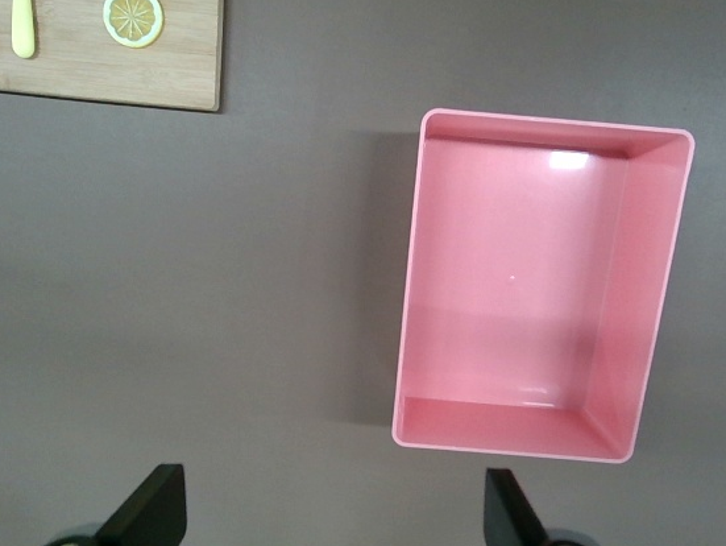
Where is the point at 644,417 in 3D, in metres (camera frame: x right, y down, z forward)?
(0.335, 0.172, 0.589)

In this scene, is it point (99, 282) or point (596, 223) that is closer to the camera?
point (596, 223)

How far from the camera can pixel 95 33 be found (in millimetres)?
539

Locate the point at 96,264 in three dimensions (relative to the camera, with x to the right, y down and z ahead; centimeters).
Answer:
(-30.5, -0.9, 58.7)

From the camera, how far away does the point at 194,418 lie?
0.614 m

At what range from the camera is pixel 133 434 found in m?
0.620

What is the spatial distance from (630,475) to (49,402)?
71.4cm

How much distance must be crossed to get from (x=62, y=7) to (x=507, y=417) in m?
0.643

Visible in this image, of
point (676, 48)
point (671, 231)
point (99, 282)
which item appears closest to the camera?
point (671, 231)

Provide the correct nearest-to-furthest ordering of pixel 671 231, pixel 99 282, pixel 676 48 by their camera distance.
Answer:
pixel 671 231 → pixel 676 48 → pixel 99 282

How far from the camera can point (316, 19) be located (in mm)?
535

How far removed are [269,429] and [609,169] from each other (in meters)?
0.488

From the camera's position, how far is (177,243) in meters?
0.580

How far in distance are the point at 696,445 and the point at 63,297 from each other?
2.523 ft

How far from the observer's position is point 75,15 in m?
0.538

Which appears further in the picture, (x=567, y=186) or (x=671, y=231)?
(x=567, y=186)

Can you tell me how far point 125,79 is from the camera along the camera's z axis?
21.49 inches

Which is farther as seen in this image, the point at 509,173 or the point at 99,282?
the point at 99,282

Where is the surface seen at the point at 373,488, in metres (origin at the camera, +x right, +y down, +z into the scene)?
(0.013, 0.266, 0.619)

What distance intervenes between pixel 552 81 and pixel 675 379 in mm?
368

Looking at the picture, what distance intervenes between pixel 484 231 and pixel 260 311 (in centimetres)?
26.9

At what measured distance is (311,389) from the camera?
0.602m

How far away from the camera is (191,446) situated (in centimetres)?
62.0
